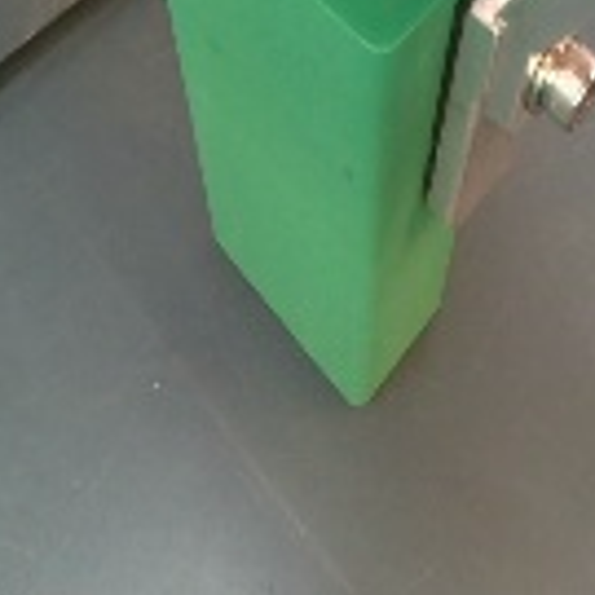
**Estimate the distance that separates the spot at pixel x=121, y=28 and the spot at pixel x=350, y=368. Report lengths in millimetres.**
125

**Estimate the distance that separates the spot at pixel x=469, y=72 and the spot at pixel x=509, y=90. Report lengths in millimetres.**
7

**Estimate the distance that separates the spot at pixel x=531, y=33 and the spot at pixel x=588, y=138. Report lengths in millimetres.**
115

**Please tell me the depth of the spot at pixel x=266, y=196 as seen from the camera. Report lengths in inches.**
6.4

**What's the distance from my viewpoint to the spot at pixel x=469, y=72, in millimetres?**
113

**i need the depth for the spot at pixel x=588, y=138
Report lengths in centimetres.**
20.9

